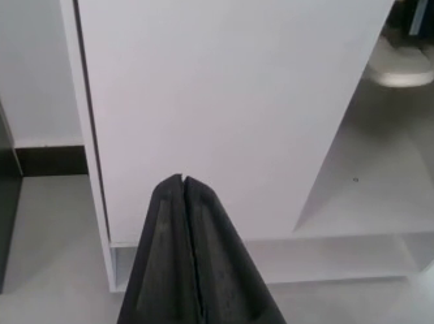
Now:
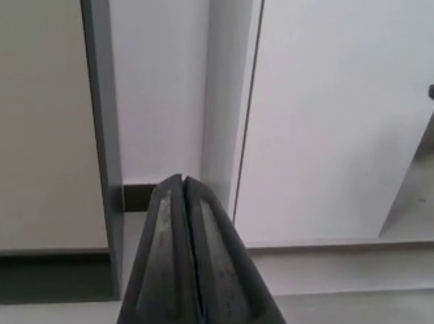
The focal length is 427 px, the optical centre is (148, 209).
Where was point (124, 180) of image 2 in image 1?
[15, 142]
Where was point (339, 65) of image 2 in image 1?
[212, 29]
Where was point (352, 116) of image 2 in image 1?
[241, 98]
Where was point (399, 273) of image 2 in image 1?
[324, 261]
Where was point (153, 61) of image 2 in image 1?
out of view
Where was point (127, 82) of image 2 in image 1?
out of view
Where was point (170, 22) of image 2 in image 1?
out of view
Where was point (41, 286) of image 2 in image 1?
out of view
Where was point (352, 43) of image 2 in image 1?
out of view
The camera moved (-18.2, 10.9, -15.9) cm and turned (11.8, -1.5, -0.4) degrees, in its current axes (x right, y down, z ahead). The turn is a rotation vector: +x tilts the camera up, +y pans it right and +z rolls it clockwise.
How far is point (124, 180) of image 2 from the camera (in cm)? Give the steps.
In image 1: (15, 142)
Lens distortion: small
With the camera's turn undone = (15, 142) rotated by (-11.8, 1.5, 0.4) degrees = (29, 230)
Shift in x = 29 - 124 = -95 px
Pixels from centre = 29 - 148 = -119 px
Depth = (focal length * move right - pixels from centre * move ahead) / shift = (427 * (-18.2) - (-119) * (-15.9)) / (-95) = (-7771.4 - 1892.1) / (-95) = -9663.5 / (-95) = 101.7 cm
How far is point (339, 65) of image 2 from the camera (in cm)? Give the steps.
In image 1: (212, 29)
Lens distortion: small
With the camera's turn undone = (212, 29) rotated by (-11.8, 1.5, 0.4) degrees = (220, 125)
Shift in x = 220 - 339 = -119 px
Pixels from centre = 220 - 148 = 72 px
Depth = (focal length * move right - pixels from centre * move ahead) / shift = (427 * (-18.2) - 72 * (-15.9)) / (-119) = (-7771.4 - (-1144.8)) / (-119) = -6626.6 / (-119) = 55.7 cm
